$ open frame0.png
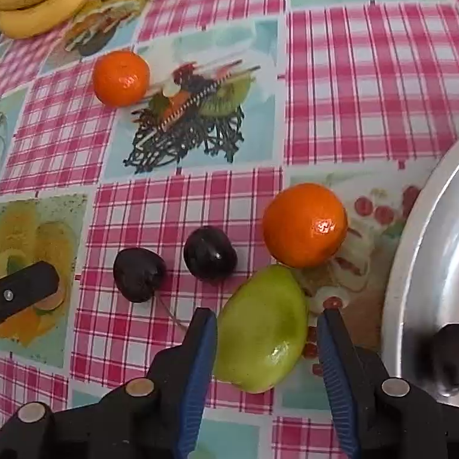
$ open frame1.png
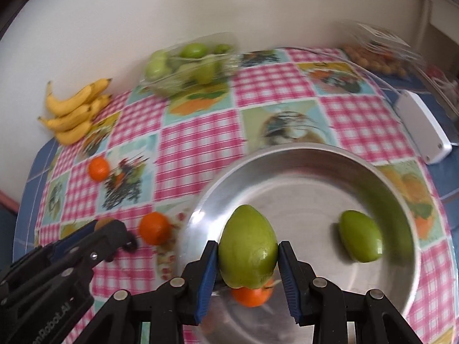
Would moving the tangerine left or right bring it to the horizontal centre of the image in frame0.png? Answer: left
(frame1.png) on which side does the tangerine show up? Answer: left
